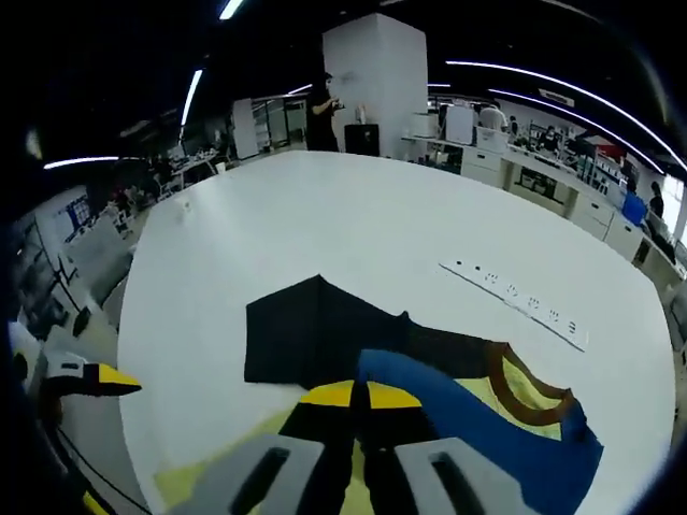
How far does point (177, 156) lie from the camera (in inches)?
169.95

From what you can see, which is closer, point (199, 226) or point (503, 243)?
point (503, 243)

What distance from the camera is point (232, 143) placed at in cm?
506.4

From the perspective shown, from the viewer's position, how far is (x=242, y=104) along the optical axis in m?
4.61

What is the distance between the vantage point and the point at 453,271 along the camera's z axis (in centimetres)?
32.9

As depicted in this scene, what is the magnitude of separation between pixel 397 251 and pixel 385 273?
0.06m

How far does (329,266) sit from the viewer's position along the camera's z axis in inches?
14.55

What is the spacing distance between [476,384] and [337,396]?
0.18 metres

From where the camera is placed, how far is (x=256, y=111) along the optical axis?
4.93 m

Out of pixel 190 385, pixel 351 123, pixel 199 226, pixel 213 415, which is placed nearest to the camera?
pixel 213 415

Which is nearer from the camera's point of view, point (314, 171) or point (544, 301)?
point (544, 301)

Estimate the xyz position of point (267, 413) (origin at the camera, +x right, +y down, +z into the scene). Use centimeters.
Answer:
(-8.1, 15.7, 18.3)

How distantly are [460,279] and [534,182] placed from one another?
4.44 meters

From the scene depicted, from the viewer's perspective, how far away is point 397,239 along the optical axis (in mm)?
416

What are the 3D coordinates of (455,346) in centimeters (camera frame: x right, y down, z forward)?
(12.6, 9.9, 21.9)

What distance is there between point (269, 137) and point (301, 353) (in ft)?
21.50

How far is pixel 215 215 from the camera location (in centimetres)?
65.2

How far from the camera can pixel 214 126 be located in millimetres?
4560

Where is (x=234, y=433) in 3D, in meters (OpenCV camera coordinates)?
(-0.116, 0.177, 0.161)

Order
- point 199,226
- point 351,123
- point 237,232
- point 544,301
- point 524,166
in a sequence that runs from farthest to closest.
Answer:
1. point 351,123
2. point 524,166
3. point 199,226
4. point 237,232
5. point 544,301

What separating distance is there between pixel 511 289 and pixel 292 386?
0.33 m

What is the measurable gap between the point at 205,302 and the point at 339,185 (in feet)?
1.74

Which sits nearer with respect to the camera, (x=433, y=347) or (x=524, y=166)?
(x=433, y=347)
